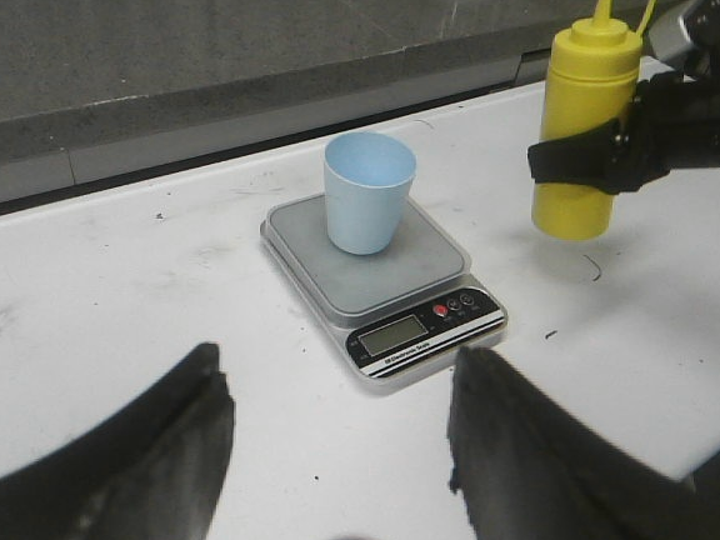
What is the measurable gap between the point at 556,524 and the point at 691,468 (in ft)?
1.44

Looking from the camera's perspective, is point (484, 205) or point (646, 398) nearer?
point (646, 398)

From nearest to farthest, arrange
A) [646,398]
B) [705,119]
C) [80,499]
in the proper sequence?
[80,499] → [705,119] → [646,398]

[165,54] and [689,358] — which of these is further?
[165,54]

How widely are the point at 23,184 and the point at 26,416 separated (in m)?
0.24

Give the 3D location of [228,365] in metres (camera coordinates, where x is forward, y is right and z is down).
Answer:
(0.469, -0.101, 0.073)

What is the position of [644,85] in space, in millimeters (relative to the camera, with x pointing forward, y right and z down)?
(426, 196, -127)

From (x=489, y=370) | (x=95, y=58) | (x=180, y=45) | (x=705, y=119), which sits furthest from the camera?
(x=180, y=45)

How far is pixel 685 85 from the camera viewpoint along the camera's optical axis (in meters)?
0.40

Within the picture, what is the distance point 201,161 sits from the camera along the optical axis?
0.65 metres

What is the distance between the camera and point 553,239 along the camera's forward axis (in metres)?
0.62

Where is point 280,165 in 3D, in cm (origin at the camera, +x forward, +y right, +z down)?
(66.3, -8.7, -11.4)

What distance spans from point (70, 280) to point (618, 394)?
45.3cm

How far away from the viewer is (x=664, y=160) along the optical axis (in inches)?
16.45

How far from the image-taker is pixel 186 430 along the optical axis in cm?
9.3

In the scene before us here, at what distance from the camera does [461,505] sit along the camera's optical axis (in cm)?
40.8

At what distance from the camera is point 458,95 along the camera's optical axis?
81.3cm

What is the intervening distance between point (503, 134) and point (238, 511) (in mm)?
553

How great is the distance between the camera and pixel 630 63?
1.350ft

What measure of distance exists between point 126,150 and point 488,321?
37.7 centimetres

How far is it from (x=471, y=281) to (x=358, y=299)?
0.11 metres

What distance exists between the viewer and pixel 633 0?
0.87 m

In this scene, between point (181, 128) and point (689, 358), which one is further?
point (181, 128)
